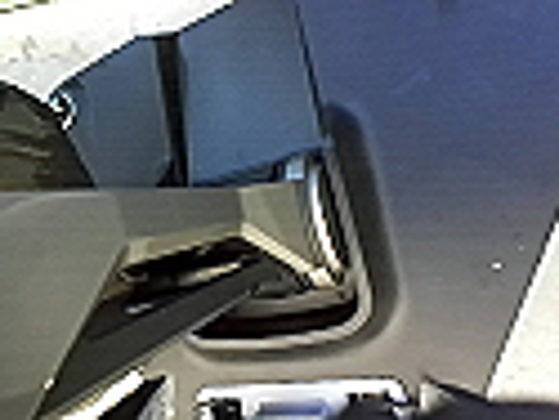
Looking at this photo, what's the depth of pixel [413, 377]?
=> About 357 mm
Looking at this photo, what's the depth of pixel [529, 247]?
=> About 341 mm
Looking at this photo, what's the depth of pixel [449, 105]?
=> About 367 mm
Looking at this photo, what's the depth of pixel [480, 91]?
=> About 362 mm
Looking at this photo, what's the depth of pixel [525, 247]?
=> About 342 mm
